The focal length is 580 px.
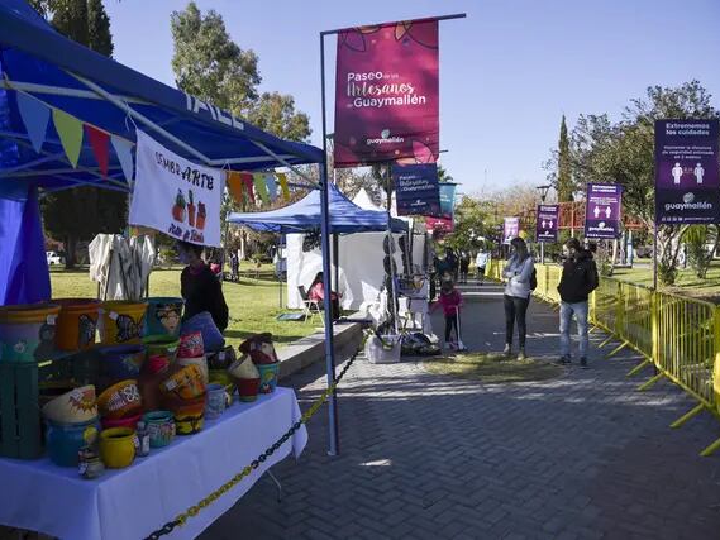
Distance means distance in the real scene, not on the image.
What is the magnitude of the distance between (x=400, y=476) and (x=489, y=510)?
841 millimetres

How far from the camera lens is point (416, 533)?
151 inches

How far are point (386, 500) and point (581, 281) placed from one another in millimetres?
5549

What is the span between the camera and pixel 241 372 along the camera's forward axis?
3687mm

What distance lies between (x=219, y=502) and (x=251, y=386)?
2.49 feet

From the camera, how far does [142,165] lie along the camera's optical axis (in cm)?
281

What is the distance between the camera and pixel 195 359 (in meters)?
3.21

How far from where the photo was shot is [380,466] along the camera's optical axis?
5004 millimetres

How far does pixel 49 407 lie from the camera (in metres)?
2.49

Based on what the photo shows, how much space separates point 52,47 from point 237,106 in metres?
36.2

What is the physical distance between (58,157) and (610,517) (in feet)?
16.7

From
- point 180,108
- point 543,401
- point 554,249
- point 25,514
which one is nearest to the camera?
point 25,514

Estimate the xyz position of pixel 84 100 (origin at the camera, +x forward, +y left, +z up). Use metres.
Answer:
(3.99, 1.91, 1.17)

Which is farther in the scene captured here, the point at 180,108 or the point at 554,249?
the point at 554,249

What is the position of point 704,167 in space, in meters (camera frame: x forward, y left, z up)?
(7.95, -4.59, 1.37)

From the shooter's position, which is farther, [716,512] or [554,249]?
[554,249]

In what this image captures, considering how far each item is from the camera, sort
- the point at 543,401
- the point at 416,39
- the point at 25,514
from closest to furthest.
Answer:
the point at 25,514 → the point at 416,39 → the point at 543,401

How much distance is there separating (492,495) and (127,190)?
429cm

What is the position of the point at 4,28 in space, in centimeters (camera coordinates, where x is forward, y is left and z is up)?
(208, 129, 87)

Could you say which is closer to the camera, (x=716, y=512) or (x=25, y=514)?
(x=25, y=514)

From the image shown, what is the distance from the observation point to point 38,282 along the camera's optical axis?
20.0 feet

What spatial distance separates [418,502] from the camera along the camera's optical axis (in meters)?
4.30

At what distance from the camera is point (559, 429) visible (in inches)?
238
